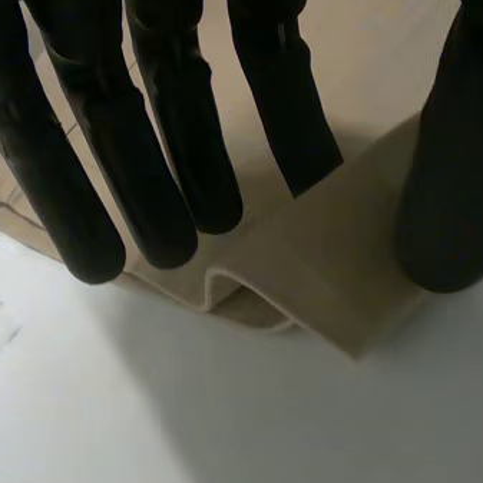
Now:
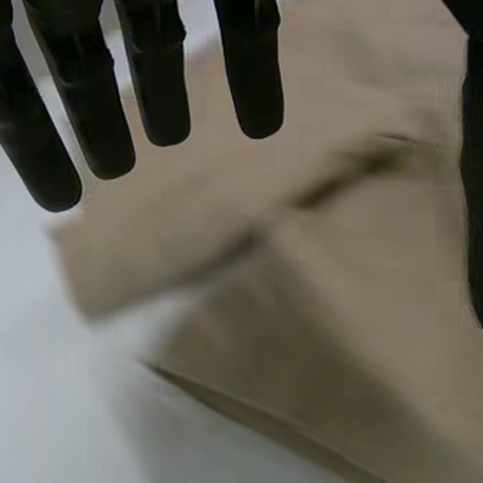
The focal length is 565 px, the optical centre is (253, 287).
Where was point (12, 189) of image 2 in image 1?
out of view
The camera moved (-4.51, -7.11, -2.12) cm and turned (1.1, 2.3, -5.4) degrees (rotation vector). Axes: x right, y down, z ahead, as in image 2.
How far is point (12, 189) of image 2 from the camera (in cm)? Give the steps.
In image 1: out of view, so can't triangulate
Depth by eye ≈ 46.4 cm
